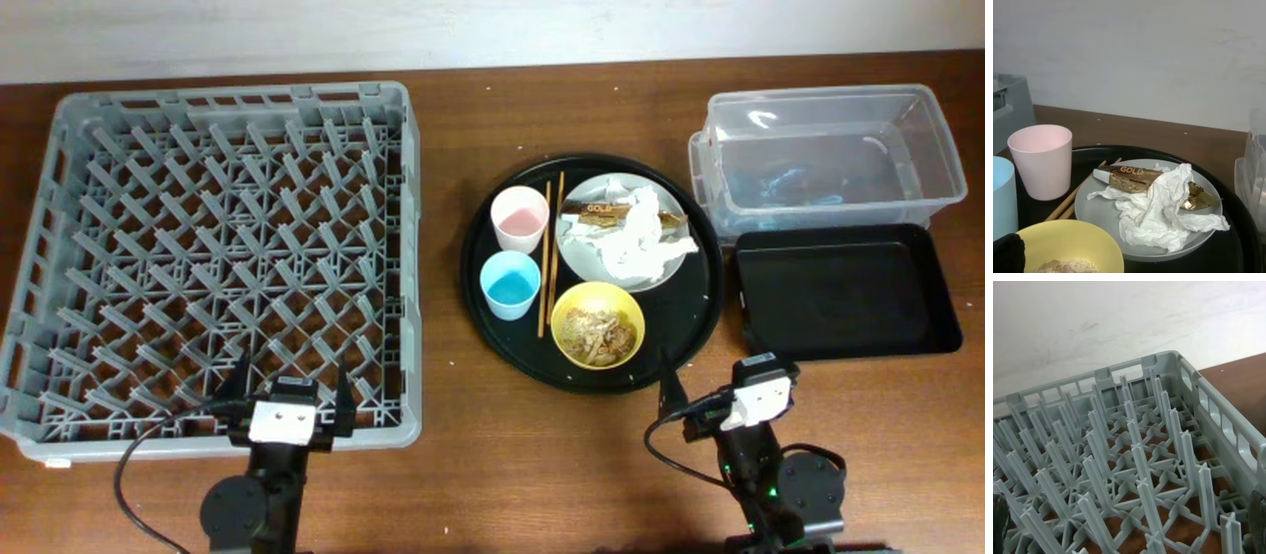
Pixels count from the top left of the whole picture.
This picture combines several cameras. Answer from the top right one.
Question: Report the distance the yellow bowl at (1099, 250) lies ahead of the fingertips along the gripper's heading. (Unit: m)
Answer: 0.125 metres in the pointing direction.

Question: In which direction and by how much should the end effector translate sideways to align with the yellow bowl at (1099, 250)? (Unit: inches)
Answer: Probably 2.0 inches to the left.

